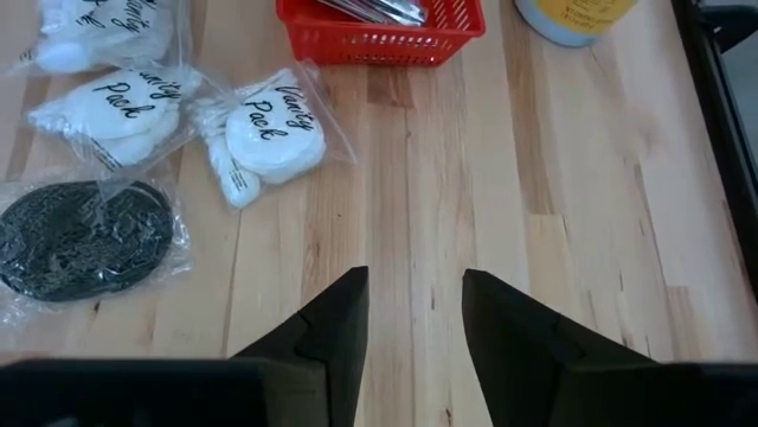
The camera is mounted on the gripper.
[request] Please estimate how far the white sachet near (116,114) lies ahead of the gripper tips along its pointing axis.
[reply] 14.5 centimetres
[request] Where does the white sachet near (116,114) sit laterally compared with the fingertips?
[reply] Left: 17.2 centimetres
[request] Range to the black disc?
[reply] 22.9 centimetres
[request] Give me the side offset to the black disc, measured from the fingertips.
[reply] Left: 18.7 centimetres
[request] Robot, how far up or down in your own frame do you need to shift to line up with the white sachet near (116,114)?
[reply] Up: 3.2 centimetres
